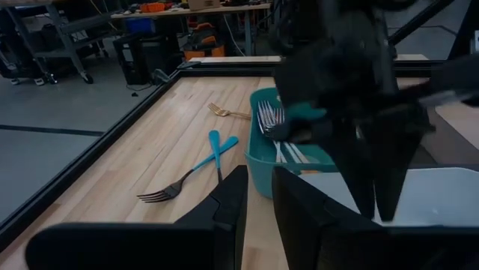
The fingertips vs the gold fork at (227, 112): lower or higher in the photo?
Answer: lower
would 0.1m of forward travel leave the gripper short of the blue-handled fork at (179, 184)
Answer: yes
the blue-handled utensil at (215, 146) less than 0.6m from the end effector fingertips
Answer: yes
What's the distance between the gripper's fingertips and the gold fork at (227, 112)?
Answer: 0.437m
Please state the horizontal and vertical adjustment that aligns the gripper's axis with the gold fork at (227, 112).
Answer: left by 0.041m and down by 0.078m
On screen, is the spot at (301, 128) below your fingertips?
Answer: no
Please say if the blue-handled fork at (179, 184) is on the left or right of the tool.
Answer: left
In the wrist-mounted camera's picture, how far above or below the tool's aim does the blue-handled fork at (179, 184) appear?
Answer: down by 0.139m
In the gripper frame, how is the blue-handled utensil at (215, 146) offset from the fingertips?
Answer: left by 0.057m, down by 0.111m and forward by 0.311m
